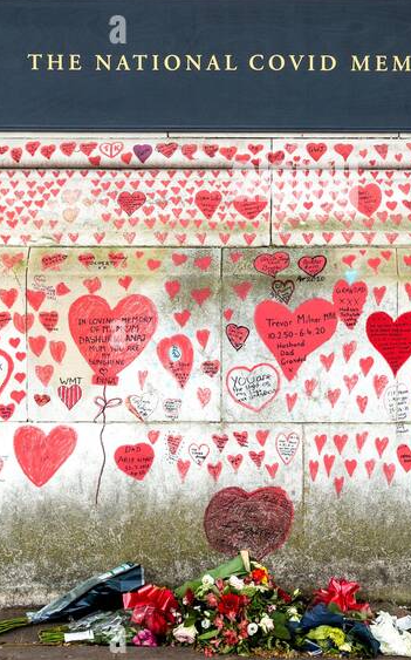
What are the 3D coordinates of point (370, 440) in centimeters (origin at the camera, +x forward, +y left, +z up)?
(587, -98, -65)

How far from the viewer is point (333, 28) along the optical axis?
19.6ft

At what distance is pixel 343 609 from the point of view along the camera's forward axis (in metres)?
5.70

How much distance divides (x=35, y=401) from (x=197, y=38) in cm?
243

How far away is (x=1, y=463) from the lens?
6085 mm

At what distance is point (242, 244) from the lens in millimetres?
5938

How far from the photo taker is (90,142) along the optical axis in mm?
6191

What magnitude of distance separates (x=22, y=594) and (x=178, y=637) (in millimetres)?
1099

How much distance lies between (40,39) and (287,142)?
1671 mm

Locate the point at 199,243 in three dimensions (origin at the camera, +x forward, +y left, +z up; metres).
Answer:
(5.97, 0.03, 0.53)

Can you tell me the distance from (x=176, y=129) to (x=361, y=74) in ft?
3.96

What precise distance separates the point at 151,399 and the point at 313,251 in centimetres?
130

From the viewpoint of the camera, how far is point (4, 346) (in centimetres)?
605

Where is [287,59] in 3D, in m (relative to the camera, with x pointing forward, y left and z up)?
(6.02, -0.51, 1.69)

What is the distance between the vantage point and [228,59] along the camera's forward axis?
604cm

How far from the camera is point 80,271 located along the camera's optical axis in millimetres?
5995

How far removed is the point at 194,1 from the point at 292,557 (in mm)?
3437

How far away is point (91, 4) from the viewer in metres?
6.11
